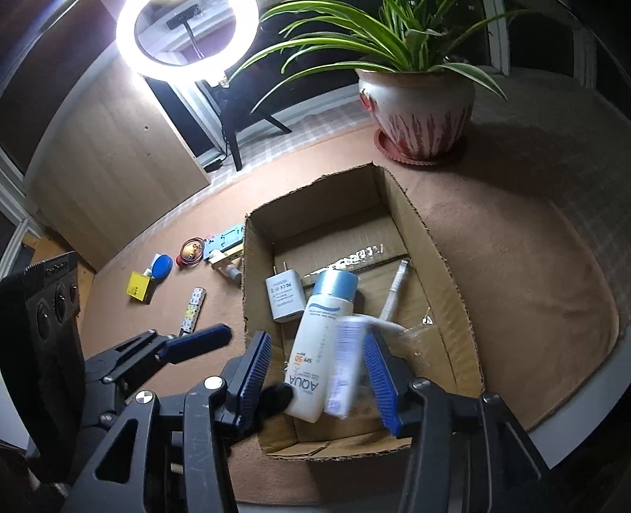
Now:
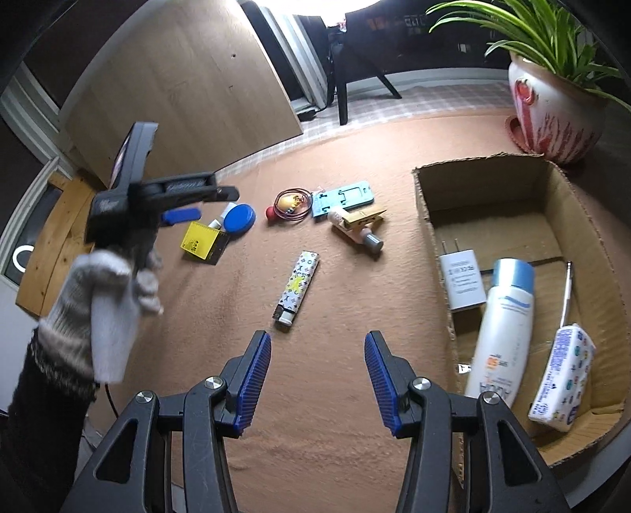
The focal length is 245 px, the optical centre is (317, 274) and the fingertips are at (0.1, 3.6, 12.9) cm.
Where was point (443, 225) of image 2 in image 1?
[288, 250]
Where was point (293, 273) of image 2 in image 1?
[189, 304]
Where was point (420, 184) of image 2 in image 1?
[253, 224]
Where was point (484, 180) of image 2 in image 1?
[321, 202]
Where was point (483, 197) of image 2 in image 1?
[325, 216]
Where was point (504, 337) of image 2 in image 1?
[309, 339]
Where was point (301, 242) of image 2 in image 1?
[198, 280]
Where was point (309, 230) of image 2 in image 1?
[202, 270]
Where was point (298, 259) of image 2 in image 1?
[192, 294]
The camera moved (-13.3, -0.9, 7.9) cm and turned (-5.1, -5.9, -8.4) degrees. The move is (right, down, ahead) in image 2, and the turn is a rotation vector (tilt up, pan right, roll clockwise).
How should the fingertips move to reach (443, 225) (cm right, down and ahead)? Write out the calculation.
Match in image 1: (288, 250)
Lens distortion: too large to triangulate
Depth: about 23.1 cm
Right of the camera: about 13.4 cm
Down from the camera: about -5.1 cm
From the fingertips = (right, down, depth) - fingertips = (13.4, -5.1, 23.1) - (0.1, 3.6, 12.9) = (13.3, -8.7, 10.2) cm
Between the fingers? no
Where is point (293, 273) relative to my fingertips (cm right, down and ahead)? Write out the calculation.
Match in image 1: (189, 304)
Lens distortion: too large to triangulate
Depth: about 26.8 cm
Right of the camera = (x - centre x) * depth / focal length = (293 - 317) * 26.8 / 245 = -2.6 cm
Down from the camera = (y - centre y) * depth / focal length = (273 - 274) * 26.8 / 245 = -0.1 cm
From the fingertips = (right, down, depth) - fingertips = (-2.6, -0.1, 26.8) - (0.1, 3.6, 12.9) = (-2.7, -3.7, 13.9) cm
Between the fingers? no
